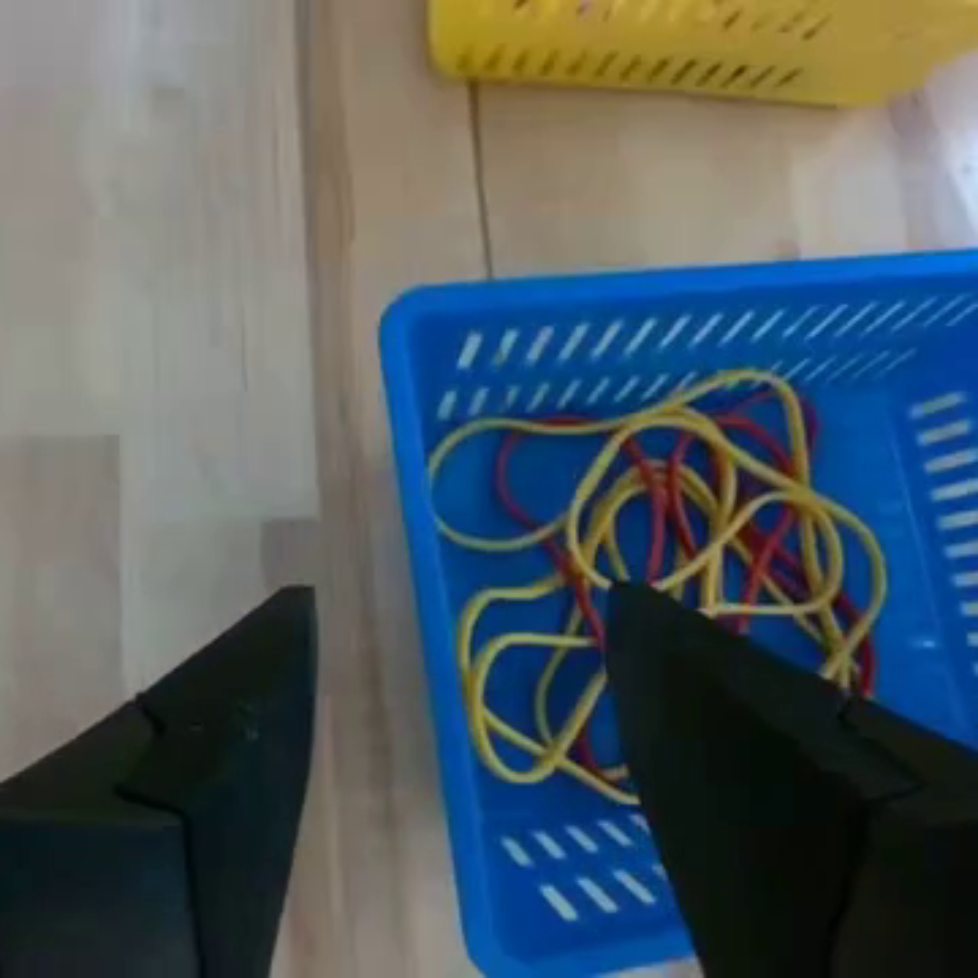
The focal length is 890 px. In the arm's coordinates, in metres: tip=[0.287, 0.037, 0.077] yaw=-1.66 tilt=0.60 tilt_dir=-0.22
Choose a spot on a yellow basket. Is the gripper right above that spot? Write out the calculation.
Yellow basket: at (827, 52)
Going straight down, the gripper lands at: (445, 655)
Gap right in the picture ≈ 0.098 m
Gap up in the picture ≈ 0.146 m
Picture right, in the arm's axes = (cos(yaw), sin(yaw)) = (cos(-1.66), sin(-1.66)) = (-0.089, -0.996)
Picture up, in the arm's axes = (-sin(yaw), cos(yaw)) = (0.996, -0.089)
Move = gap right * picture right + gap up * picture up = 0.098 * (-0.089, -0.996) + 0.146 * (0.996, -0.089) = (0.137, -0.111) m
Target = tip + move = (0.287, 0.037) + (0.137, -0.111) = (0.424, -0.074) m
Length of the move = sqrt(0.137^2 + (-0.111)^2) = 0.176 m
Lined up (within 0.02 m)? 0.176 >= 0.02, so no
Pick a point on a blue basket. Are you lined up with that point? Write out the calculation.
Blue basket: at (965, 354)
Going straight down, the gripper lands at: (445, 655)
Gap right in the picture ≈ 0.124 m
Gap up in the picture ≈ 0.069 m
Picture right, in the arm's axes = (cos(yaw), sin(yaw)) = (cos(-1.66), sin(-1.66)) = (-0.089, -0.996)
Picture up, in the arm's axes = (-sin(yaw), cos(yaw)) = (0.996, -0.089)
Move = gap right * picture right + gap up * picture up = 0.124 * (-0.089, -0.996) + 0.069 * (0.996, -0.089) = (0.058, -0.130) m
Target = tip + move = (0.287, 0.037) + (0.058, -0.130) = (0.345, -0.093) m
Length of the move = sqrt(0.058^2 + (-0.130)^2) = 0.142 m
Lined up (within 0.02 m)? 0.142 >= 0.02, so no
